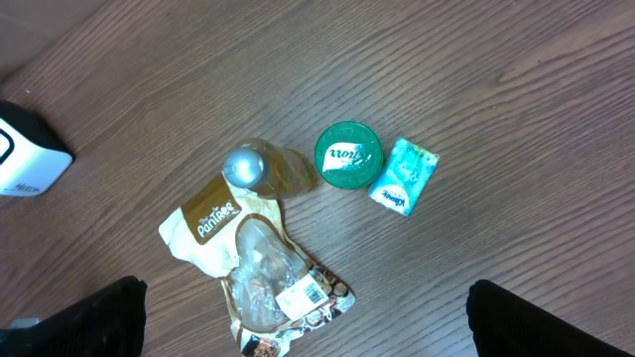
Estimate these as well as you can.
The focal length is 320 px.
Which one's nearer to the gripper jaws — the green-lidded jar or the teal wipes packet?
a. the green-lidded jar
b. the teal wipes packet
a.
